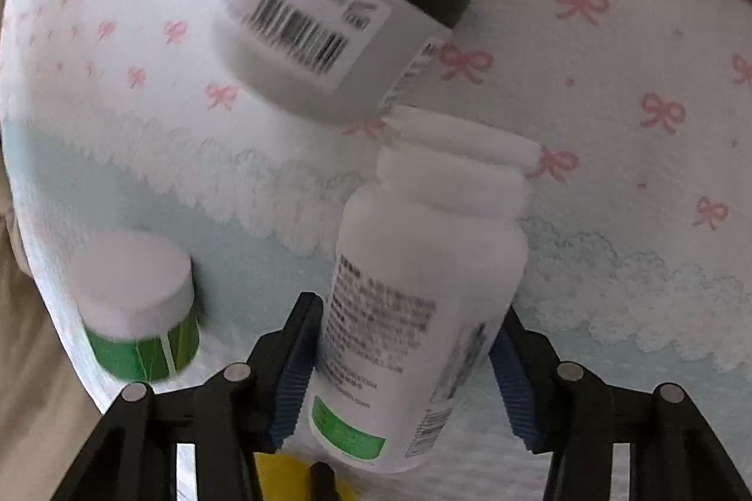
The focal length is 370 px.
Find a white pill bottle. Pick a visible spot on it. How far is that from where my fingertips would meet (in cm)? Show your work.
Where the fingertips would meet: pixel (402, 309), depth ≈ 12.9 cm
White pill bottle: pixel (430, 244), depth ≈ 7.5 cm
Ahead = object depth - fingertip depth = 7.5 - 12.9 = -5.4 cm
Right of the fingertips ≈ 0.5 cm
Down from the fingertips ≈ -2.9 cm
Total distance = √(ahead² + right² + down²) = √((-5.4)² + 0.5² + (-2.9)²) = 6.1 cm
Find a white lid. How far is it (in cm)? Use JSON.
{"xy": [130, 281], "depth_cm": 13.4}
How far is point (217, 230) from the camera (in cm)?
14.3
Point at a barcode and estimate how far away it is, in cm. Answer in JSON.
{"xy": [427, 431], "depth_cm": 9.0}
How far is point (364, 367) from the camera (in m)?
0.08
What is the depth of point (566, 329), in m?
0.11
